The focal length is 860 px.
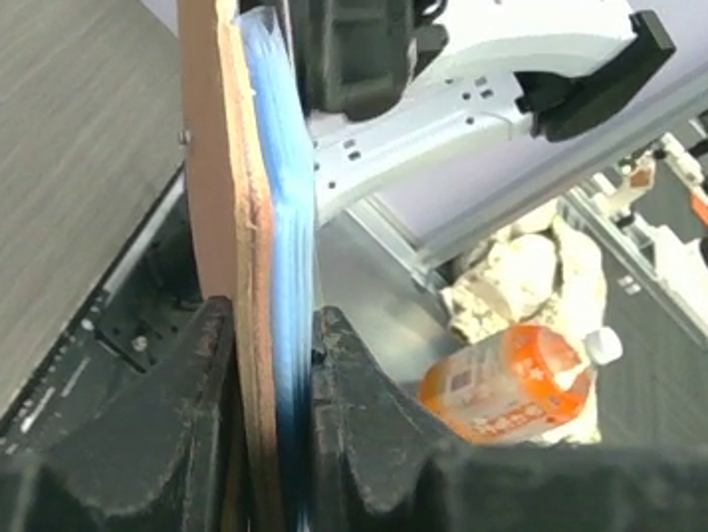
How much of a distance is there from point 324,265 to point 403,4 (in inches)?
24.43

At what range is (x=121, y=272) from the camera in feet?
2.25

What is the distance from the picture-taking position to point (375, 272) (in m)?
0.95

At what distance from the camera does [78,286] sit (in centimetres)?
65.3

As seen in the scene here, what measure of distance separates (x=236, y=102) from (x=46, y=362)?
1.751 feet

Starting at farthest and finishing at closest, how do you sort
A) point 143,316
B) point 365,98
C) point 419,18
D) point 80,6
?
1. point 80,6
2. point 143,316
3. point 419,18
4. point 365,98

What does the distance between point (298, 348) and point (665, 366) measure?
383.2 cm

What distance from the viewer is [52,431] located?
0.58 m

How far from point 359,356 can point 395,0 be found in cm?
19.2

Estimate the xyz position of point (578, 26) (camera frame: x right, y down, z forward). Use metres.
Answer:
(0.132, -0.143, 0.514)

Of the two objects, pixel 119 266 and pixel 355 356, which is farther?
pixel 119 266

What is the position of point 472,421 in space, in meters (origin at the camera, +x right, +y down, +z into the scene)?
(0.112, 0.148, 0.846)

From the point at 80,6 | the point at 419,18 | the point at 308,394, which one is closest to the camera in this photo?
the point at 308,394

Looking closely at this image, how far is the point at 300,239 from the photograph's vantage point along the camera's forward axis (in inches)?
4.47

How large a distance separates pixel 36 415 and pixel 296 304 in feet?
1.71

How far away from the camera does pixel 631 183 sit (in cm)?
144.9

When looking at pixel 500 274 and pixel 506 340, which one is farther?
pixel 500 274

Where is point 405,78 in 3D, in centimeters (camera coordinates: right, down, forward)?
(1.6, -6.2, 28.1)

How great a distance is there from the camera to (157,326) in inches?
26.97

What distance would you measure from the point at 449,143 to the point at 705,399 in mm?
3580

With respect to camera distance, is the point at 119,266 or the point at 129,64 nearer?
the point at 119,266

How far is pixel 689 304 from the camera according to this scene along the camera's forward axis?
4.940ft

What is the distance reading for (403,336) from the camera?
36.79 inches
